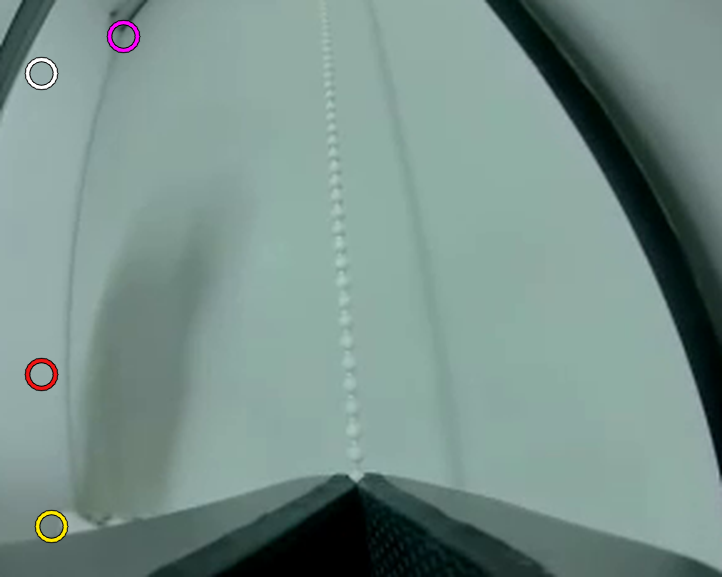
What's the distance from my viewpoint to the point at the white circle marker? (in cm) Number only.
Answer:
64.5
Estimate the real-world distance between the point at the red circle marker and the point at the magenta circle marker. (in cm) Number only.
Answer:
94.3
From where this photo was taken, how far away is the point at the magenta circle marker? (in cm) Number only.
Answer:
85.1
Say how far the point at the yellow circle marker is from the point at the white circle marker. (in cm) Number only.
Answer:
93.6
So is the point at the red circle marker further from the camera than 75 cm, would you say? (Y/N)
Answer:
N
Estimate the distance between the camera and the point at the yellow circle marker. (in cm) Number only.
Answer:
42.3
